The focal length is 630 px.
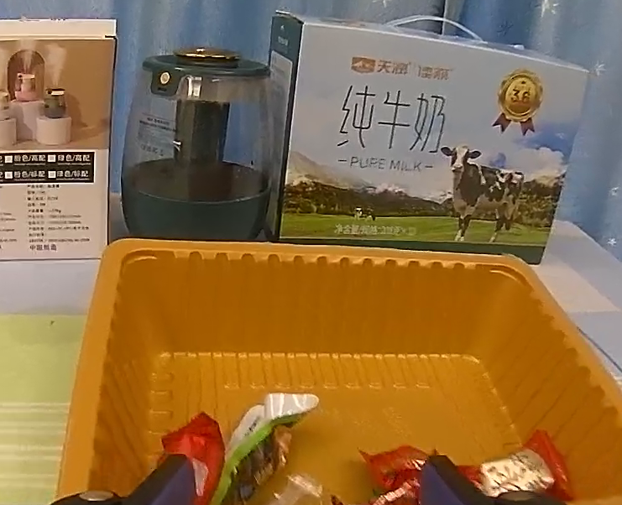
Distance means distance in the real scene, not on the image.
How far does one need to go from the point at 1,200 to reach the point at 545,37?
606mm

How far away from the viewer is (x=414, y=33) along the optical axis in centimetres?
50.7

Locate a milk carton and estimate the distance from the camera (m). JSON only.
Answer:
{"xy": [426, 146], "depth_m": 0.531}

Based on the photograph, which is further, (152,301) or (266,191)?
(266,191)

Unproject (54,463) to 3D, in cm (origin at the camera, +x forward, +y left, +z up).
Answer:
(29.2, 13.4, -10.7)

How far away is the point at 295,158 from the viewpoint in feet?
1.669

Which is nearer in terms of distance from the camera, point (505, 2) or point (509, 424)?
point (509, 424)

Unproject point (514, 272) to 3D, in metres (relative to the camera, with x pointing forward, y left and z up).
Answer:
(0.404, -0.136, -0.012)

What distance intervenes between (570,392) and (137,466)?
0.237 meters

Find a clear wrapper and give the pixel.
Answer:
[290,498]

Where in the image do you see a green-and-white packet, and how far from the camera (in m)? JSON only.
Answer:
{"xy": [264, 448], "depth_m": 0.290}

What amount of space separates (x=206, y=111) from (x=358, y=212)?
159 mm

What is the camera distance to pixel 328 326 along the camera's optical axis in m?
0.396

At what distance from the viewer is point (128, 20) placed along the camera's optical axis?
0.748 m

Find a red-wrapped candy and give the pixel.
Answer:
(197, 444)

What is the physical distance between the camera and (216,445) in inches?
10.41

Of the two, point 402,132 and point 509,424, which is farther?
point 402,132

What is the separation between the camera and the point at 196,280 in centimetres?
37.1

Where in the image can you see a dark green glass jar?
(200, 146)

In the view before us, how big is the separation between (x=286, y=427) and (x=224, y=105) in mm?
268

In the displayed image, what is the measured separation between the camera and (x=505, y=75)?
51.9 cm

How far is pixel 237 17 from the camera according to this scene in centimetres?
77.2

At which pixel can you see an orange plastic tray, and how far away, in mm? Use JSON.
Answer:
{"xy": [302, 322], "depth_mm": 392}
